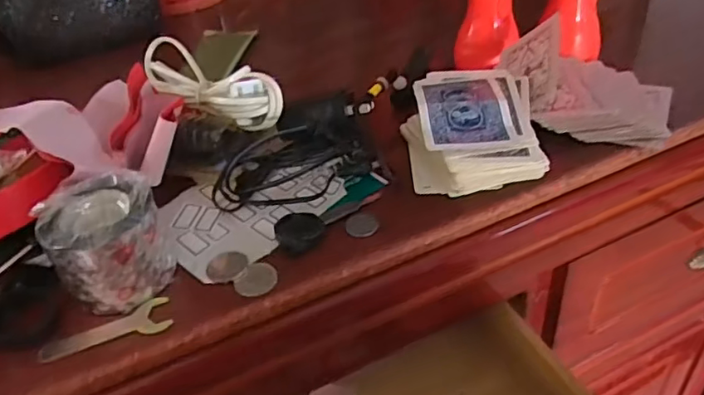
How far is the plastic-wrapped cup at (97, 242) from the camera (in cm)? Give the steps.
Opposite edges: (75, 182), (144, 302)
Real size parallel to the image plane ≈ 7.6 cm
Apparent size = √((144 − 75)² + (302 − 182)²) = 138 px
Focal length ≈ 580 px
Depth = focal length × real size / apparent size = 580 × 7.6 / 138 = 31.9 cm
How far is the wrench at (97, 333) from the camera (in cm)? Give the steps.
Opposite edges: (38, 353), (169, 300)
Real size parallel to the image plane ≈ 7.6 cm
Apparent size = √((169 − 38)² + (353 − 300)²) = 141 px
Depth = focal length × real size / apparent size = 580 × 7.6 / 141 = 31.3 cm
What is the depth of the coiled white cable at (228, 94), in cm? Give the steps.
Opposite edges: (144, 54), (281, 114)
Real size parallel to the image plane ≈ 10.9 cm
Apparent size = √((281 − 144)² + (114 − 54)²) = 150 px
Depth = focal length × real size / apparent size = 580 × 10.9 / 150 = 42.1 cm
